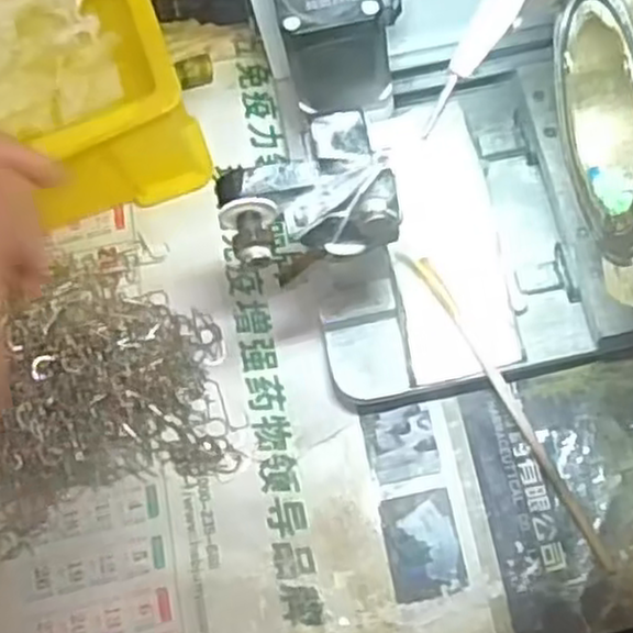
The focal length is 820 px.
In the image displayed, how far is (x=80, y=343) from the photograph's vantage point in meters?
0.400

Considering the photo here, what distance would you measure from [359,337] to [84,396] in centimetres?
13.1

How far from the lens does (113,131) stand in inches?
14.12

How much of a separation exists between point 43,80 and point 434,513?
0.284 meters

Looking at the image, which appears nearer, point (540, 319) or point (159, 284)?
point (540, 319)

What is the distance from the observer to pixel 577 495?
0.346 m

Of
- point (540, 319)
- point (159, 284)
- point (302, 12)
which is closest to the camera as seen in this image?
point (302, 12)

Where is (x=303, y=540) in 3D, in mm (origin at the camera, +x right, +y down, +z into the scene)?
(-5, 100, 361)

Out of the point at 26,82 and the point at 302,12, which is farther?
the point at 26,82

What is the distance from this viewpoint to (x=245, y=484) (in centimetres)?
37.2

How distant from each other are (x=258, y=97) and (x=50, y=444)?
0.206 metres

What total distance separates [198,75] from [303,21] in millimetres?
143

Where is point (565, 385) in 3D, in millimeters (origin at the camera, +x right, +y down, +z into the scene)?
(115, 32, 365)

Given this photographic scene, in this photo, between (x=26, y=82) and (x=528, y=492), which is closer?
(x=528, y=492)

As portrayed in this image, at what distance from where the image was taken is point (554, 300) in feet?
1.184

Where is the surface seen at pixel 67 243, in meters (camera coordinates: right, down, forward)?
(-0.123, -0.036, 0.427)

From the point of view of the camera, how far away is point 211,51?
18.05 inches

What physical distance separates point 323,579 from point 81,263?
0.646 ft

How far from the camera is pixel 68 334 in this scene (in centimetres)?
40.2

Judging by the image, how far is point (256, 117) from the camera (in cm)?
44.1

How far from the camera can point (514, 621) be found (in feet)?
1.098

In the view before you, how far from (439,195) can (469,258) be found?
31 millimetres

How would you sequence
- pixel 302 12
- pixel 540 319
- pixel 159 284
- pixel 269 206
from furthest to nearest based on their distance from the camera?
pixel 159 284, pixel 540 319, pixel 302 12, pixel 269 206
